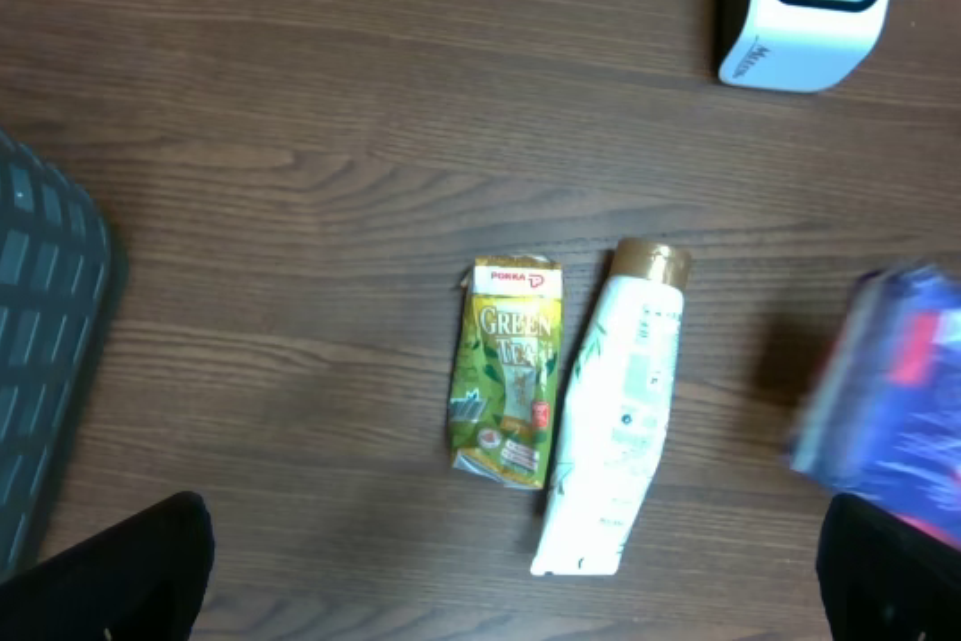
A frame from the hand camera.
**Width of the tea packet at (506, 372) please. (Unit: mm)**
65 millimeters

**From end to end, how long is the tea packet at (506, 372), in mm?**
130 millimeters

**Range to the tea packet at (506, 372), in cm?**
33.9 centimeters

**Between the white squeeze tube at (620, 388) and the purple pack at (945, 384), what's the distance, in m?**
0.164 meters

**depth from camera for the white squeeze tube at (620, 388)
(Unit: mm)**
350 millimeters

